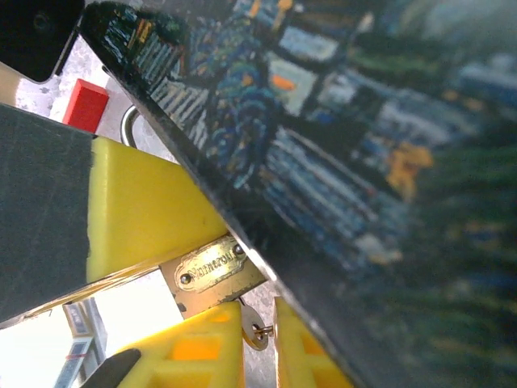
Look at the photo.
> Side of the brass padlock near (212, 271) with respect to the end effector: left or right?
The side of the gripper that the brass padlock near (212, 271) is on is the left.
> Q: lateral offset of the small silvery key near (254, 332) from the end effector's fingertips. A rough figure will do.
For the fingers to line up with the small silvery key near (254, 332), the hand should shift 3 mm left.
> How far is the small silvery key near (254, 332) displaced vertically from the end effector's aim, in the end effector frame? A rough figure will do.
To line the gripper up with the small silvery key near (254, 332) in its own frame, it must move 6 mm down.
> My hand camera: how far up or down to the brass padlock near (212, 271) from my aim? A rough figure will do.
To bring the jaws onto the brass padlock near (212, 271) vertically in the wrist view, the gripper should travel 13 mm up.
